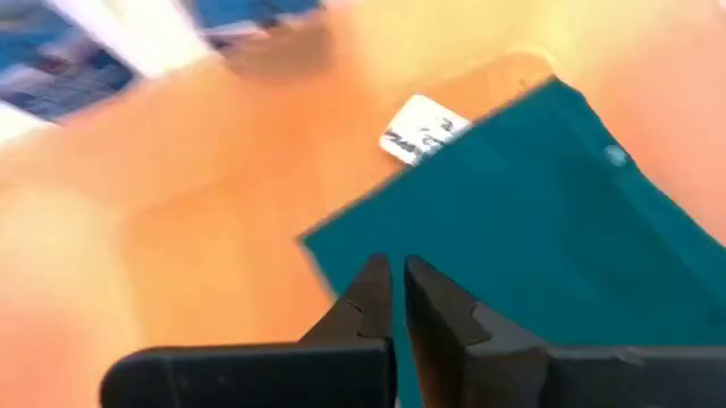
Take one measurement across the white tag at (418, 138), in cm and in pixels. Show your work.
True size ≈ 3.3 cm
Edge pixels: (403, 162), (441, 105)
Size in pixels = √((441 - 403)² + (162 - 105)²) = 69 px
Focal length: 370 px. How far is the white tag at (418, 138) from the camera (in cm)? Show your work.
Distance from the camera = focal length × true size / size in pixels = 370 × 3.3 / 69 = 17.7 cm
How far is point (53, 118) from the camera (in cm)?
16.8
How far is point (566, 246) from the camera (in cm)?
12.7
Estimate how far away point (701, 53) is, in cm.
16.5
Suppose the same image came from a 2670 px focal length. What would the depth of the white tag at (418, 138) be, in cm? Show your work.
Distance from the camera = focal length × true size / size in pixels = 2670 × 3.3 / 69 = 127.7 cm
